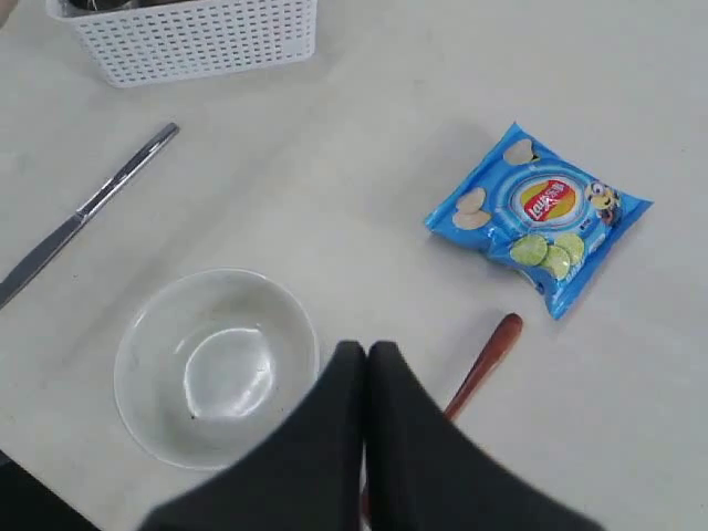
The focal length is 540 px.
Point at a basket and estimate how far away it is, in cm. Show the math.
Position in the image: (200, 38)
Opposite edges: (83, 43), (314, 43)
Span in the image = 314 - 83 = 231 px
Actual span ≈ 19.4 cm
Depth = focal length · actual span / span in the image = 540 · 19.4 / 231 = 45.4 cm
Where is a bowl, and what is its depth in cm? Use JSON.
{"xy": [217, 360], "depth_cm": 39.0}
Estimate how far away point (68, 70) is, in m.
0.510
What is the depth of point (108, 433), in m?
0.376
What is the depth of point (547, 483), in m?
0.365
